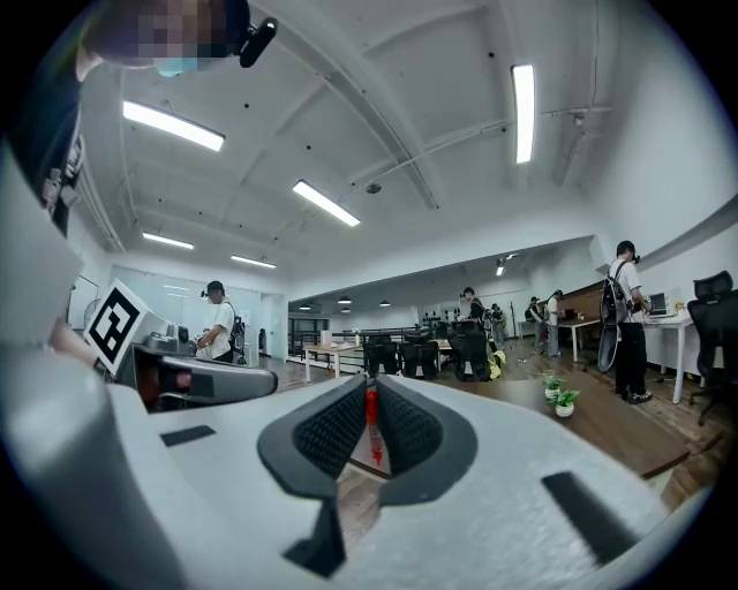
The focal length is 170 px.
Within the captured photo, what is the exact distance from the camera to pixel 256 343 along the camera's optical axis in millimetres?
4811

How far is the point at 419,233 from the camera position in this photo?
11.423 ft

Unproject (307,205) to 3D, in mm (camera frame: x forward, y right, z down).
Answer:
(3465, -1388, -1874)

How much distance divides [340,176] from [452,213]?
2.248 meters

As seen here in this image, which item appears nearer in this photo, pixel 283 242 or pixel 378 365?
pixel 378 365

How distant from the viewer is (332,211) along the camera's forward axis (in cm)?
250.5

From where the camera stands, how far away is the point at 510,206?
2.431m

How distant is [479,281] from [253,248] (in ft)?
24.266

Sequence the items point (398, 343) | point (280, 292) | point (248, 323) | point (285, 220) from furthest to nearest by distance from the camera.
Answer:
point (280, 292), point (248, 323), point (285, 220), point (398, 343)

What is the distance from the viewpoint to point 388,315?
5.567 metres

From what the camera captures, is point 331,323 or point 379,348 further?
point 331,323

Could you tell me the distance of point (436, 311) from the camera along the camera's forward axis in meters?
5.257

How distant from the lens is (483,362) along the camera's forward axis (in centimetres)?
178.4

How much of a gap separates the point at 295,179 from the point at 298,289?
394.7cm

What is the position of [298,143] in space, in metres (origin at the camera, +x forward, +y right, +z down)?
(2.029, -1.089, -2.221)

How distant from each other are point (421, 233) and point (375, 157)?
1.738m

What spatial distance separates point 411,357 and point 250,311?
506.5cm

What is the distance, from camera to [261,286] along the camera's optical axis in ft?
17.189

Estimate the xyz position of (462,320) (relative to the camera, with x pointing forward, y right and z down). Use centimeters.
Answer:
(187.0, 107.9, 35.2)

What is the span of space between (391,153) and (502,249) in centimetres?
235.0

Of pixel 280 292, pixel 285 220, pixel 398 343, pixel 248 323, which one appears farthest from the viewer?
pixel 280 292

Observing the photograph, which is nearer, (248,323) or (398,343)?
(398,343)

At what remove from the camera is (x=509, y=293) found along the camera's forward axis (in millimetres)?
4393
